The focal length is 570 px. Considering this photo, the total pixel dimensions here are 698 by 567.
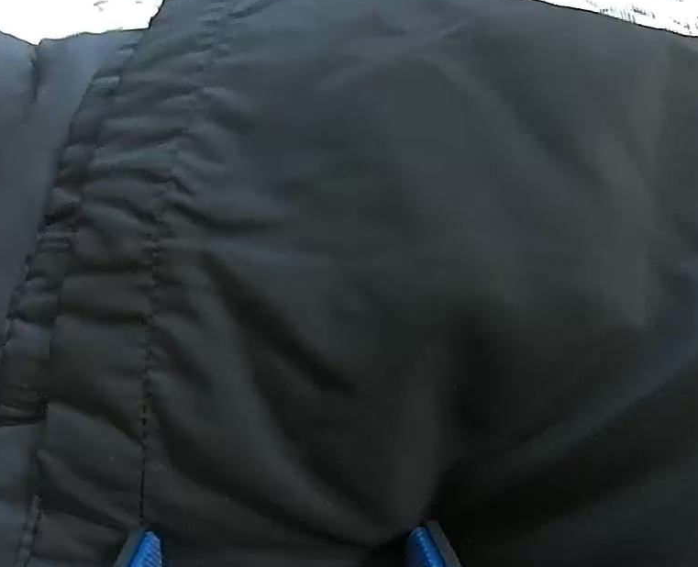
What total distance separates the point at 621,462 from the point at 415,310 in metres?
0.051

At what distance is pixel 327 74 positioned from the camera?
127mm

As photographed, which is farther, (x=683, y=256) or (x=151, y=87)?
(x=151, y=87)

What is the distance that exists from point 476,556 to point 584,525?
0.024 m

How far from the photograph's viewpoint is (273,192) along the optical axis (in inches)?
4.65

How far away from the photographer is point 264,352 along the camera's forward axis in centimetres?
10.9

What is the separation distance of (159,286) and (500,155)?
0.077m

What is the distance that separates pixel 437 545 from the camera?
0.095m

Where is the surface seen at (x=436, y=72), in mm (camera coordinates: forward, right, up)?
(124, 21, 50)

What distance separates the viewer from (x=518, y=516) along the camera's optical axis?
0.103 meters

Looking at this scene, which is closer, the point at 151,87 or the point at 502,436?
the point at 502,436

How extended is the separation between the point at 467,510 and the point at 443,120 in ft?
0.269

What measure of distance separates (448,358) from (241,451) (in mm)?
44

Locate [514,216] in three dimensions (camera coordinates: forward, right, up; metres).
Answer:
(0.110, 0.033, 0.014)

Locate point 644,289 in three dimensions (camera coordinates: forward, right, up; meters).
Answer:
(0.106, 0.061, 0.001)

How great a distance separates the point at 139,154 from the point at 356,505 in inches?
3.65

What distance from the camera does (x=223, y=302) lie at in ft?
0.364

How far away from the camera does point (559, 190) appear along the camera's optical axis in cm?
11.2

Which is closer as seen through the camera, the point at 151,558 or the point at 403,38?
the point at 151,558

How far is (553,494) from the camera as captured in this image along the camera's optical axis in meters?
0.101

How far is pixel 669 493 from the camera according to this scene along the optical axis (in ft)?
0.308
